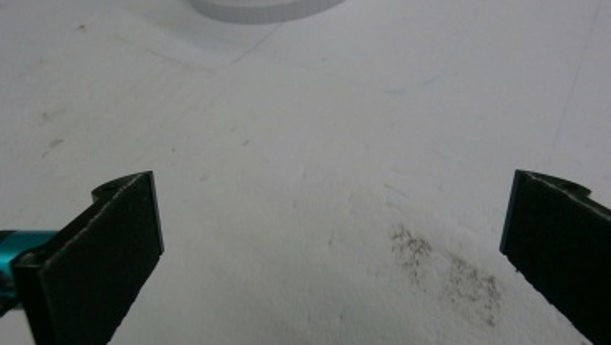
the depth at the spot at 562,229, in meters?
The spot at 562,229 sits about 0.078 meters away.
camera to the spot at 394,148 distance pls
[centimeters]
I'd say 20.0 centimeters.
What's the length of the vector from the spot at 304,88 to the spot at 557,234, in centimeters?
About 17.9 centimeters.
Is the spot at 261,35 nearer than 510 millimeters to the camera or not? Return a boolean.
true
